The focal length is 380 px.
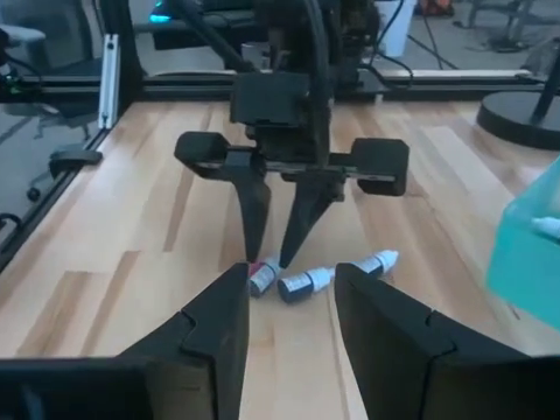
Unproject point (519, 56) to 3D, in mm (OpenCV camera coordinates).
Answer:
(2296, -1474, 3768)

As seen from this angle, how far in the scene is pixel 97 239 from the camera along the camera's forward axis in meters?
0.344

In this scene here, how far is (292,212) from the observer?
291 millimetres

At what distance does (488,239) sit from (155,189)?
339 millimetres

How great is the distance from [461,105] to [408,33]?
148.38 inches

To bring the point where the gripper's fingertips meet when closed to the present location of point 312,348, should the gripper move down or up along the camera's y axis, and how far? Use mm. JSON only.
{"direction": "down", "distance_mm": 76}

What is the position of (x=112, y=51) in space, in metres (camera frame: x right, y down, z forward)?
(-0.255, -0.241, 0.560)

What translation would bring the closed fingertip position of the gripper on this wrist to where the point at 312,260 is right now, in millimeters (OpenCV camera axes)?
(24, 25, 221)

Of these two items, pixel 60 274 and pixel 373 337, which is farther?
pixel 60 274

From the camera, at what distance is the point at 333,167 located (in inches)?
11.37

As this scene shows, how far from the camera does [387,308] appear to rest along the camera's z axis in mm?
77

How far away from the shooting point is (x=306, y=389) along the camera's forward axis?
23.7 cm

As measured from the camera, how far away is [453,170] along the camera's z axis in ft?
1.525

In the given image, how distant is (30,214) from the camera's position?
37.2cm

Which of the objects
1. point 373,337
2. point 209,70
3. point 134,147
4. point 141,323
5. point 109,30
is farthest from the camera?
point 209,70

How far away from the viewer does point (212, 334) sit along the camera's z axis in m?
0.065

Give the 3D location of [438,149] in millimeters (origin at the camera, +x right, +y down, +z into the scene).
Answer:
(206, -79, 510)

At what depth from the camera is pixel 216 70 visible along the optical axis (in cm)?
71.1

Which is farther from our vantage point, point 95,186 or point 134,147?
point 134,147

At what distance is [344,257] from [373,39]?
420 millimetres

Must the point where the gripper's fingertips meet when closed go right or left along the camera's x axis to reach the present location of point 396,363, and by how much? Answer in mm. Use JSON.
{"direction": "right", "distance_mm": 18}

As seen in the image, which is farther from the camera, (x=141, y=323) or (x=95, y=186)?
(x=95, y=186)

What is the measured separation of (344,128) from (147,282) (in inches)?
14.51

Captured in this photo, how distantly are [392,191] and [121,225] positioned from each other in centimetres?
25.1

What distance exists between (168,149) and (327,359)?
0.347 m

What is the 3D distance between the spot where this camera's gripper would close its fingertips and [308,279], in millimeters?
185

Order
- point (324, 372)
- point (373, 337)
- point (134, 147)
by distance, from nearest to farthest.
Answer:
point (373, 337) < point (324, 372) < point (134, 147)
